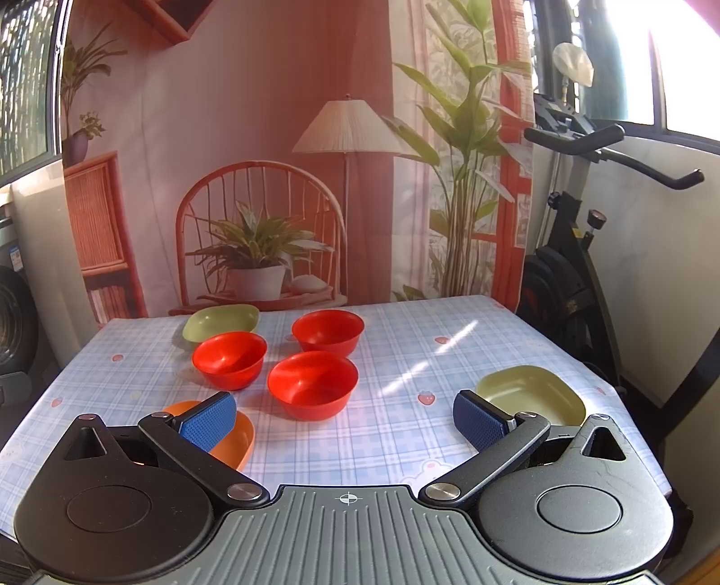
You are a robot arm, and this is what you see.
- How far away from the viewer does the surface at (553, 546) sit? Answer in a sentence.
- The depth of the surface at (553, 546) is 3.7 centimetres.
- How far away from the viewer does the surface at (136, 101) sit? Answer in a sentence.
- The depth of the surface at (136, 101) is 54.5 centimetres.
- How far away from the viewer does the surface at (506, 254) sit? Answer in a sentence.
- The depth of the surface at (506, 254) is 81.4 centimetres.
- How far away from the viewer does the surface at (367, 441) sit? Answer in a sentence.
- The depth of the surface at (367, 441) is 38.1 centimetres.
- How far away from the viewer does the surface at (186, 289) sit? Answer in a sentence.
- The depth of the surface at (186, 289) is 77.9 centimetres.
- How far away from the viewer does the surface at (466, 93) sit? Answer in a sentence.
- The depth of the surface at (466, 93) is 62.3 centimetres.
